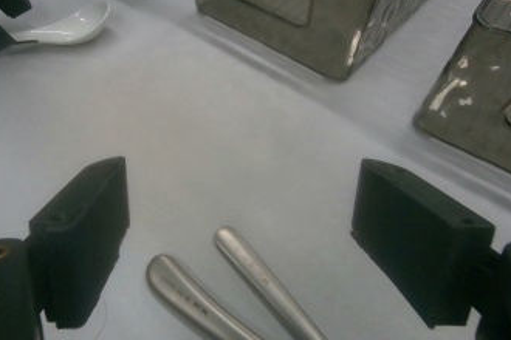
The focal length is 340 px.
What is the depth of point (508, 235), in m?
0.172
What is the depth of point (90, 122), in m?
0.236
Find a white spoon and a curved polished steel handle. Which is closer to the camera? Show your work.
White spoon: pixel (75, 30), depth ≈ 29.7 cm
Curved polished steel handle: pixel (177, 289), depth ≈ 16.5 cm
Compare the depths: 16.5 < 29.7
Answer: curved polished steel handle
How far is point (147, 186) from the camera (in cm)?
20.4
